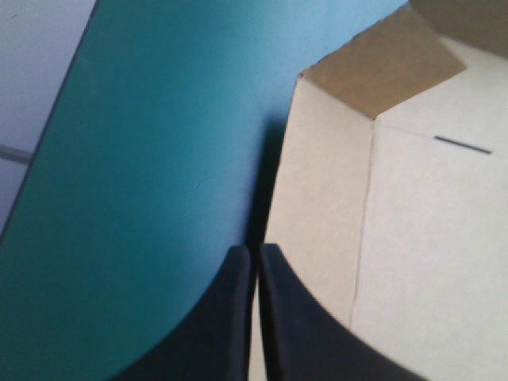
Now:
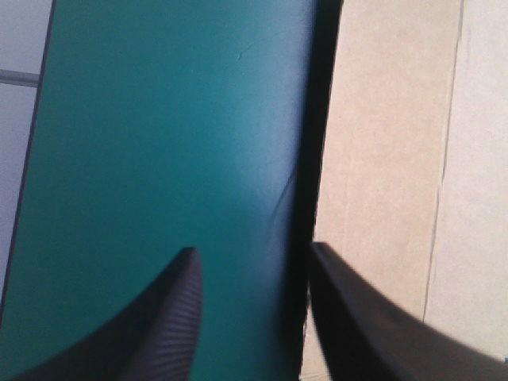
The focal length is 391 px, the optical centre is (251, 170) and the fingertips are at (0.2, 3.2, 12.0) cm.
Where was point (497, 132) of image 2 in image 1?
[397, 267]
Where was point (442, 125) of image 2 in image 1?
[354, 254]
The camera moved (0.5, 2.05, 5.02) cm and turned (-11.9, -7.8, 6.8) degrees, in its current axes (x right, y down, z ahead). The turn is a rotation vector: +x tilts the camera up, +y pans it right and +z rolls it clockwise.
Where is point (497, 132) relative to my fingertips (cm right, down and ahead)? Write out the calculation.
Match in image 1: (397, 267)
Lens distortion: small
Corrected for the turn = (397, 267) rotated by (11.9, 7.8, -6.8) degrees = (463, 166)
Shift in x = 463 − 497 = -34 px
Pixels from centre = 463 − 251 = 212 px
Depth = (focal length × move right − pixels from centre × move ahead) ÷ shift = (391 × 0.5 − 212 × 5.02) ÷ (-34) = (195.5 − 1064.24) ÷ (-34) = -868.74 ÷ (-34) = 25.6 cm
Right of the camera ≈ 15.9 cm
Down from the camera ≈ -2.5 cm
Offset = (right, down, depth) − fingertips = (15.9, -2.5, 25.6) − (0.2, 3.2, 12.0) = (15.7, -5.7, 13.6) cm
Between the fingers? no
